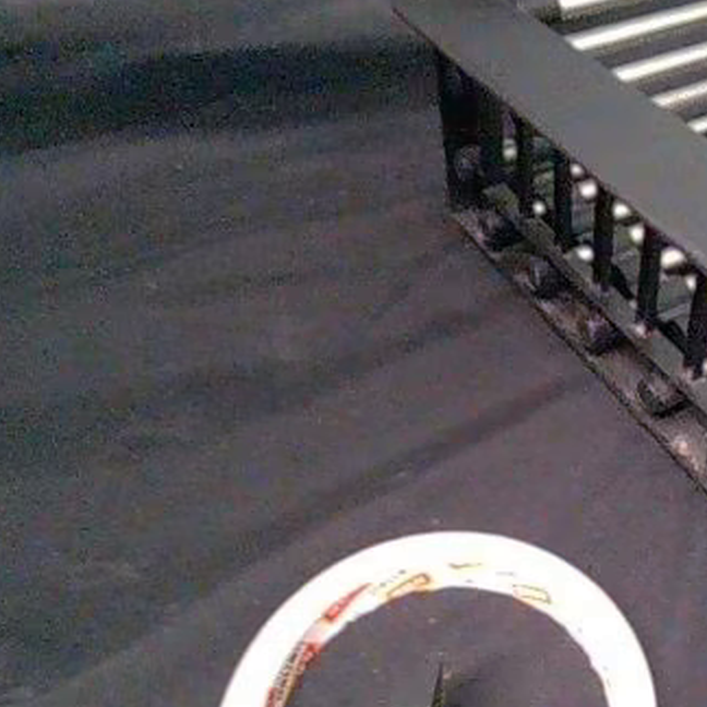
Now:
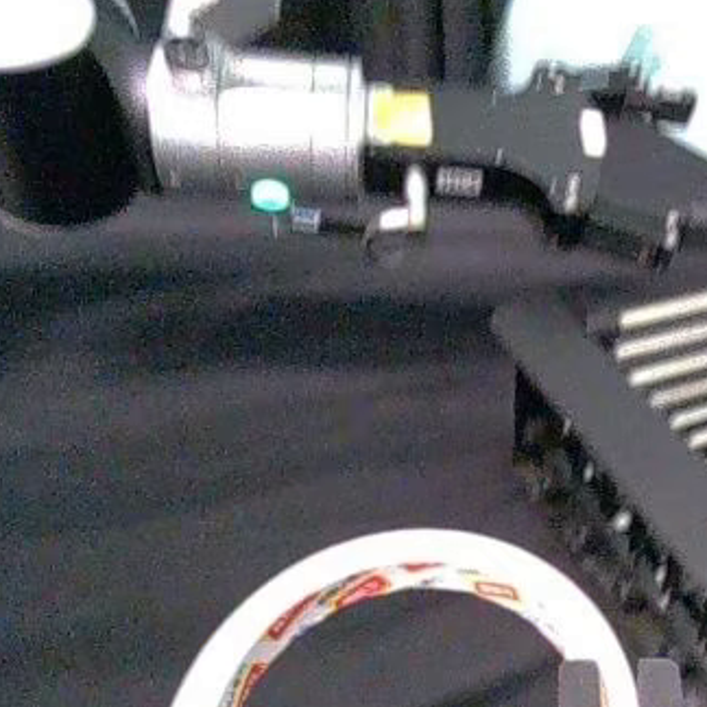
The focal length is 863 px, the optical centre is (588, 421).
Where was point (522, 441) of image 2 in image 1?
[456, 176]
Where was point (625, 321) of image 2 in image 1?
[565, 2]
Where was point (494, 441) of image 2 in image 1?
[423, 193]
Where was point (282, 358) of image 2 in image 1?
[166, 125]
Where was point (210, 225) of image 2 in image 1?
out of view
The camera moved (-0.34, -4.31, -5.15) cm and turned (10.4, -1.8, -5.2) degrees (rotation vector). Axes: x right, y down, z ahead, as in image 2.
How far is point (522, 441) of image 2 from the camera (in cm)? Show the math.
In image 1: (456, 176)
Lens distortion: small
Corrected for the turn = (456, 176) rotated by (-10.4, 1.8, 5.2) degrees = (503, 330)
Parallax in y = 330 − 441 = -111 px
Pixels from centre = 330 − 421 = -91 px
Depth = (focal length × move down − pixels from centre × move ahead) / parallax = (863 × (-4.31) − (-91) × (-5.15)) / (-111) = (-3719.53 − 468.65) / (-111) = -4188.18 / (-111) = 37.7 cm
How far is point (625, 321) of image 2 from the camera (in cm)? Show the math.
In image 1: (565, 2)
Lens distortion: small
Corrected for the turn = (565, 2) rotated by (-10.4, 1.8, 5.2) degrees = (622, 182)
Parallax in y = 182 − 321 = -139 px
Pixels from centre = 182 − 421 = -239 px
Depth = (focal length × move down − pixels from centre × move ahead) / parallax = (863 × (-4.31) − (-239) × (-5.15)) / (-139) = (-3719.53 − 1230.85) / (-139) = -4950.38 / (-139) = 35.6 cm
